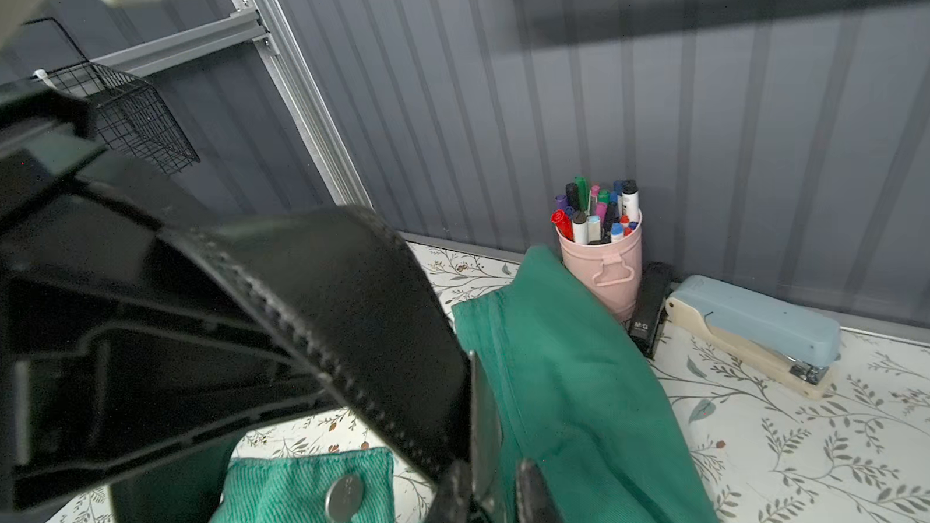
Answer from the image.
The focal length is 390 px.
Which way is the blue stapler from the fingertips, left or right, and how far?
[a] left by 25.0 cm
[b] right by 25.0 cm
Answer: [b]
In the direction the gripper is pointing, how far off is the blue stapler?
[a] 22.2 cm
[b] 14.2 cm
Answer: [a]
